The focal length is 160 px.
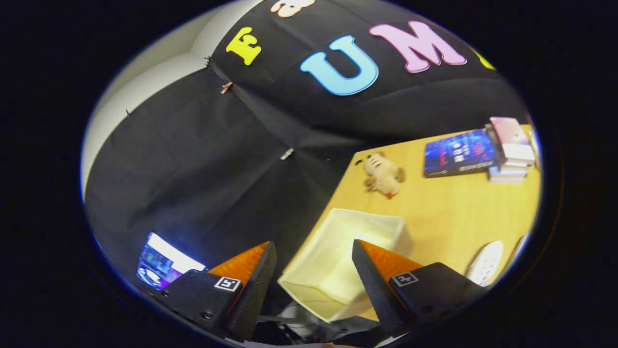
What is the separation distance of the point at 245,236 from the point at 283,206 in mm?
319

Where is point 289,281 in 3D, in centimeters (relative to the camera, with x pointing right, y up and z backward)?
(-5.8, -28.7, -31.5)

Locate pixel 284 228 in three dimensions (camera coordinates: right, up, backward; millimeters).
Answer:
(-175, -335, -913)

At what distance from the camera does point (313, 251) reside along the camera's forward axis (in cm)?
35.2

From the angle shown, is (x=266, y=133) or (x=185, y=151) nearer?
(x=185, y=151)

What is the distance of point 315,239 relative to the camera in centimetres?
36.1

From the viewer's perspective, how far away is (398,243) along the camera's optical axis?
0.224 metres

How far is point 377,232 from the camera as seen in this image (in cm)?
37.1

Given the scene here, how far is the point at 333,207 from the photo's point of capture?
26.76 inches

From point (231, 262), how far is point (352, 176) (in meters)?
0.737

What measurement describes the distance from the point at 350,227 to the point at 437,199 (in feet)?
0.937

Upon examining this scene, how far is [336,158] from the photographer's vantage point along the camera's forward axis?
1.063 m

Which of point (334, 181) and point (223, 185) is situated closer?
point (223, 185)

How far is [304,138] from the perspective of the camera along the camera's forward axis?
1.036 meters

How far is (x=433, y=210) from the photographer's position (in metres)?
0.350

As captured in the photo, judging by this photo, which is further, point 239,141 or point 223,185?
point 239,141

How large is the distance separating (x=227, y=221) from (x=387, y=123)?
1.041 meters
